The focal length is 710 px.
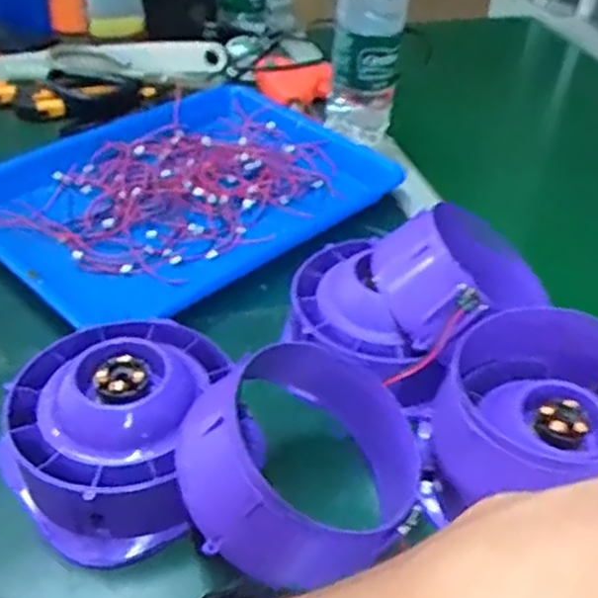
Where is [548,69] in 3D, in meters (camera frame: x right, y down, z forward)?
(0.410, -0.377, 1.168)

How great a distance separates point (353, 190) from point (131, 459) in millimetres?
354

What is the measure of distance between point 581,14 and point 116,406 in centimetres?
98.8

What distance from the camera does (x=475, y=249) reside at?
48.6cm

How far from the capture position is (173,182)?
2.115 feet

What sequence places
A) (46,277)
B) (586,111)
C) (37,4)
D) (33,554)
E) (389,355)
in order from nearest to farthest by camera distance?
(33,554) < (389,355) < (46,277) < (37,4) < (586,111)

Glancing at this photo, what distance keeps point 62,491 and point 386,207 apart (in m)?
0.406

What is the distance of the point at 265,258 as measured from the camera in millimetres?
583

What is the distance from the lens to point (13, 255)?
0.531 metres

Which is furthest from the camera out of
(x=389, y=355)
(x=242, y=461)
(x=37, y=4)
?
(x=37, y=4)

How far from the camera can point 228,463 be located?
0.354m

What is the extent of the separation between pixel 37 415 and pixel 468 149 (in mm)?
842

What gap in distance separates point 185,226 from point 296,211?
0.097m

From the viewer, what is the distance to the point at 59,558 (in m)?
0.387

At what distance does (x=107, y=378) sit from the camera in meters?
0.394

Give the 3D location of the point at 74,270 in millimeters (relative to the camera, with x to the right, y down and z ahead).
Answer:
(-170, -21, 551)

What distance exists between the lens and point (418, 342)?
44.1cm

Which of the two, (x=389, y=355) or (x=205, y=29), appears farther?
(x=205, y=29)

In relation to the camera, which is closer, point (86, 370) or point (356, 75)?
point (86, 370)

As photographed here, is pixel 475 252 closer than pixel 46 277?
Yes

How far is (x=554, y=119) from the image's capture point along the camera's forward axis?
3.689ft

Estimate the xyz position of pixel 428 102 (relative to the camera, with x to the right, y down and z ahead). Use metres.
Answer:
(0.183, -0.276, 1.007)

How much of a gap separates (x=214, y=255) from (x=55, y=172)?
7.24 inches
